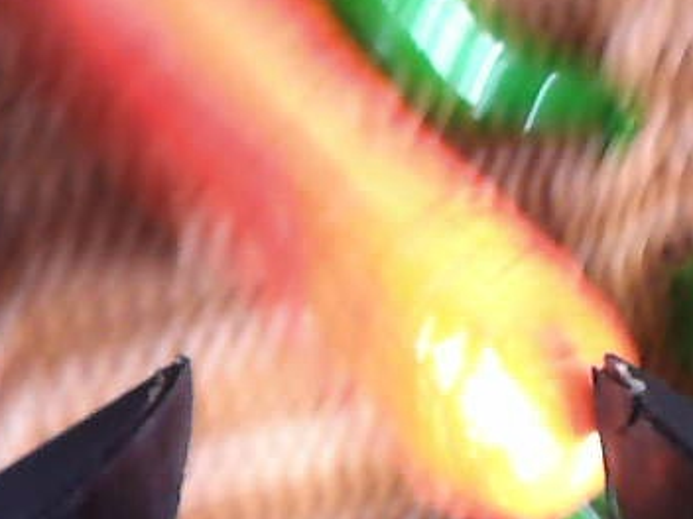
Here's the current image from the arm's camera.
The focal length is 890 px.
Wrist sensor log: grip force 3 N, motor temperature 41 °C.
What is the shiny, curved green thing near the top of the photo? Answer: It's a smooth, glossy green object with a curved shape, but it's too blurry to say exactly what it is.
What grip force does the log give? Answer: 3 N
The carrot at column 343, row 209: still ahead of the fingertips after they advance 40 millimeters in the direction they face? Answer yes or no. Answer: No.
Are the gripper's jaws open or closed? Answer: They are open.
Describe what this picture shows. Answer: A blurry close-up shows a long, shiny orange-red object between the dark tips of a gripper, with shiny green items nearby on a brownish textured surface.
